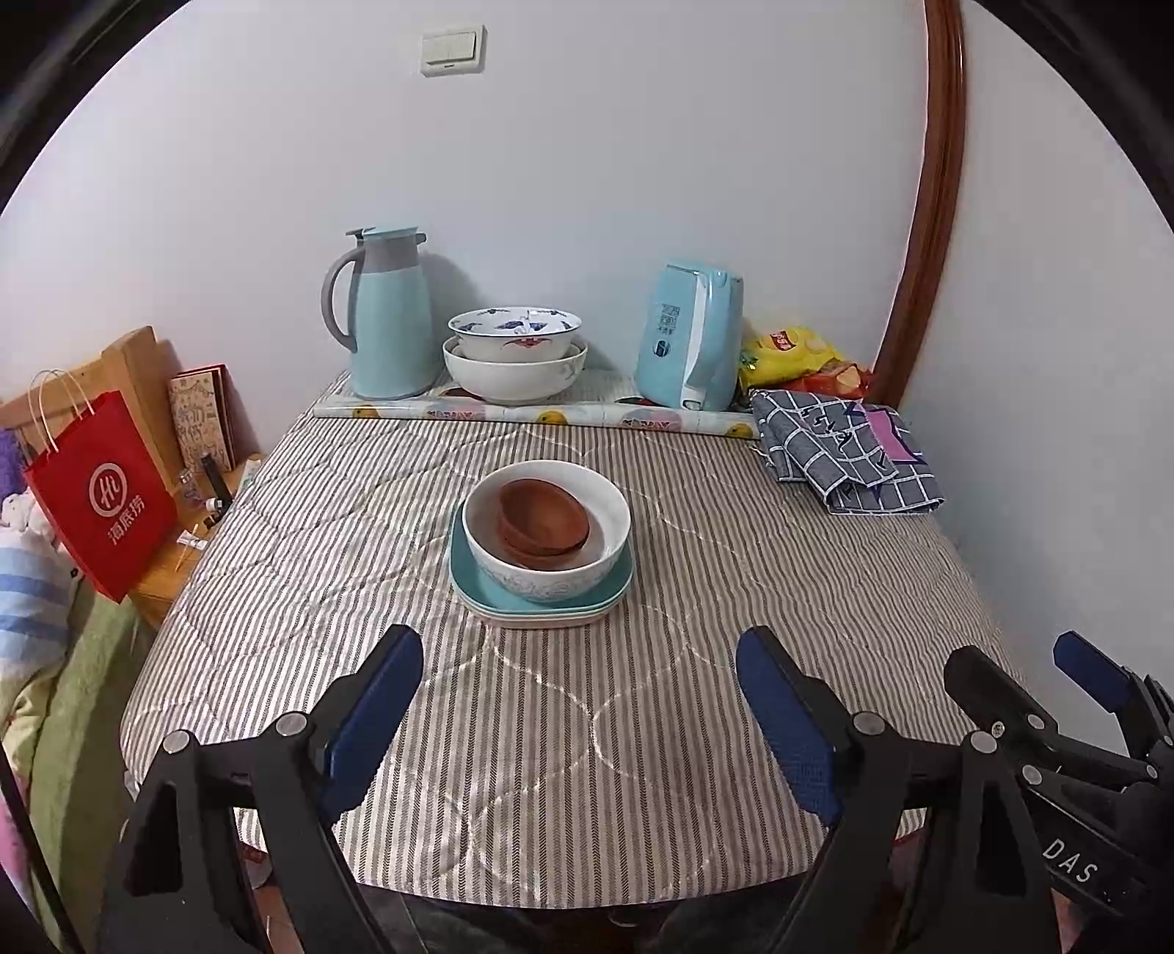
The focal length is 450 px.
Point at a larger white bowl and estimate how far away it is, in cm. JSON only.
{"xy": [514, 375], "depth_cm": 51.1}
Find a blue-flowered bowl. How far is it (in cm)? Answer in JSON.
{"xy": [514, 323], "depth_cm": 63.5}
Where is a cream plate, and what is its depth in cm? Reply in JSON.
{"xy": [547, 616], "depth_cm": 31.2}
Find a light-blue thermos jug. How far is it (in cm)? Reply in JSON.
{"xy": [389, 316], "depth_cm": 51.1}
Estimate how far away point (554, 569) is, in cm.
32.4
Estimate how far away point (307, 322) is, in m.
0.619
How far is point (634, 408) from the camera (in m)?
0.554
